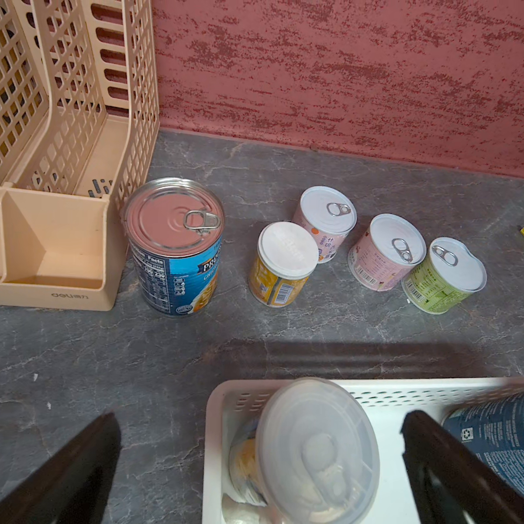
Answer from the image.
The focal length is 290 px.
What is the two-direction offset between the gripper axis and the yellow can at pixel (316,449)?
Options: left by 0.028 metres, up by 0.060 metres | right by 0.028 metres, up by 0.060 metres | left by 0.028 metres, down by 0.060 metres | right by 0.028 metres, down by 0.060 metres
right by 0.028 metres, down by 0.060 metres
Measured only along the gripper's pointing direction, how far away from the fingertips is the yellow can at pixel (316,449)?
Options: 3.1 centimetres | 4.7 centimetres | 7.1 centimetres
3.1 centimetres
